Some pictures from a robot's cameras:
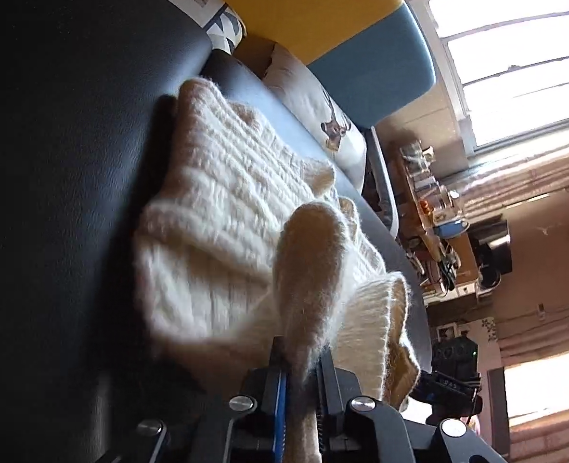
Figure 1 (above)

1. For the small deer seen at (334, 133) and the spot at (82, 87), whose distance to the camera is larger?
The more distant is the small deer seen at (334, 133).
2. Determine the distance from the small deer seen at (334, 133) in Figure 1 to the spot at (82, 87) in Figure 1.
That's roughly 77.2 cm.
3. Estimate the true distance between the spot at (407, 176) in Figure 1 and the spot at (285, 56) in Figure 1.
Best guess: 86.5 cm.
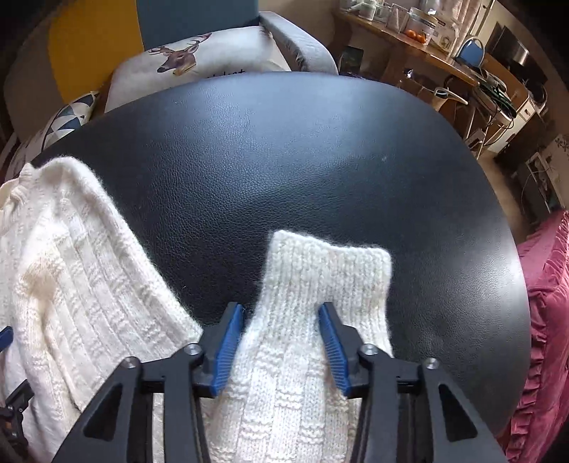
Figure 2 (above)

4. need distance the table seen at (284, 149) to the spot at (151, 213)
They're about 9.9 cm apart.
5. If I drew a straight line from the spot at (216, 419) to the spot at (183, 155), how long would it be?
The distance is about 16.4 cm.
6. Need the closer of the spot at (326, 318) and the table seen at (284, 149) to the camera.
The spot at (326, 318), it seems.
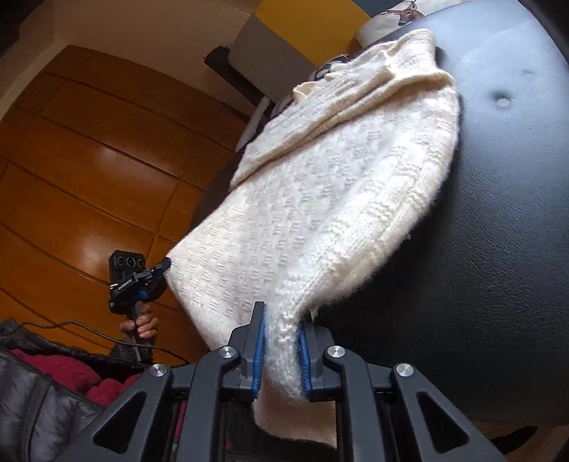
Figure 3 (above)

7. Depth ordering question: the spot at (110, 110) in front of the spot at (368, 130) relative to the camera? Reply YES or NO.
NO.
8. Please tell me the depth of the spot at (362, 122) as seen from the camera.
Somewhere near 22.9 cm.
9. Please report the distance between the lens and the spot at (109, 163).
It's 105.7 cm away.
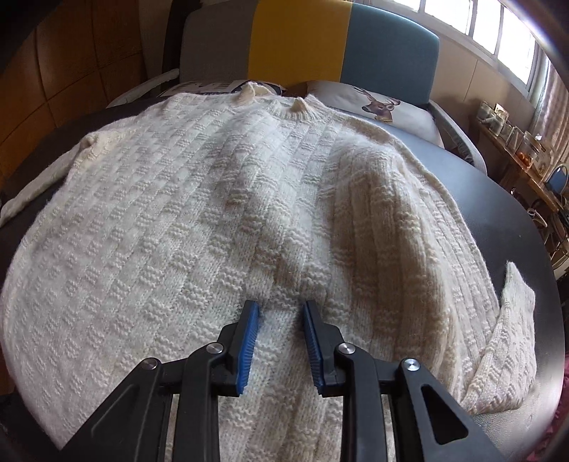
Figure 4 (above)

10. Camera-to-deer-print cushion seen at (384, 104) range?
Close to 54.5 cm.
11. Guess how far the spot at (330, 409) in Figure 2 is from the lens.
Close to 8.4 cm.
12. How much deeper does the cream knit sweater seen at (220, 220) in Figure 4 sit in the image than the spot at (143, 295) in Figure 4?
I'd say 3.8 cm.
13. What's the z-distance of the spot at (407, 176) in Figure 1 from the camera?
It's roughly 134.0 cm from the lens.
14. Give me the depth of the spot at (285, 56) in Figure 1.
75.7 cm, roughly.
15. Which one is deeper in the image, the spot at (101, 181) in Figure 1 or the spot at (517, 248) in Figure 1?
It would be the spot at (517, 248) in Figure 1.
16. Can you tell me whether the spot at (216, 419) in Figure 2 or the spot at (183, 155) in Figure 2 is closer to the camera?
The nearer one is the spot at (216, 419) in Figure 2.
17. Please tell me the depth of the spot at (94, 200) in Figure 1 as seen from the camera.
It's 14.7 cm away.
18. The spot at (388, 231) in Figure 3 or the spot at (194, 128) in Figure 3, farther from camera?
The spot at (194, 128) in Figure 3 is further.
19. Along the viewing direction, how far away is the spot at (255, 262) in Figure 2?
It's roughly 11.5 cm from the lens.
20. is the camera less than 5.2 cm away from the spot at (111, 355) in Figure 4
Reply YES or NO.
NO.
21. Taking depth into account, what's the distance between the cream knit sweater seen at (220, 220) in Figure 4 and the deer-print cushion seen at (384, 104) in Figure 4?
Roughly 71.4 cm.
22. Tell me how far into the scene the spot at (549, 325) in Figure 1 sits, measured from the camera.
Roughly 194.0 cm.
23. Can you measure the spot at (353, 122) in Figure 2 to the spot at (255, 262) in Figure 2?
approx 15.0 cm
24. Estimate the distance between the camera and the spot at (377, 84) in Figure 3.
I'd say 20.7 cm.
